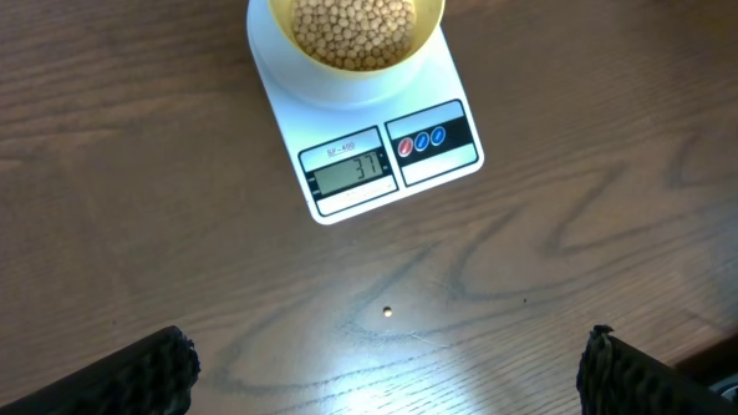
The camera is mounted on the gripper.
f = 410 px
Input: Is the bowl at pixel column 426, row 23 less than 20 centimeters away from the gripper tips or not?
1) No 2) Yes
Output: 1
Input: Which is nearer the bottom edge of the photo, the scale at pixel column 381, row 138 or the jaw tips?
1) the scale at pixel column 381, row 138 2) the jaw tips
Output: 2
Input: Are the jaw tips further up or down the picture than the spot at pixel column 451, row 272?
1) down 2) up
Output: 1
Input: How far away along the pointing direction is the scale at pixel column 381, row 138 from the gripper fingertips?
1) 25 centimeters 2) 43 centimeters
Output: 1
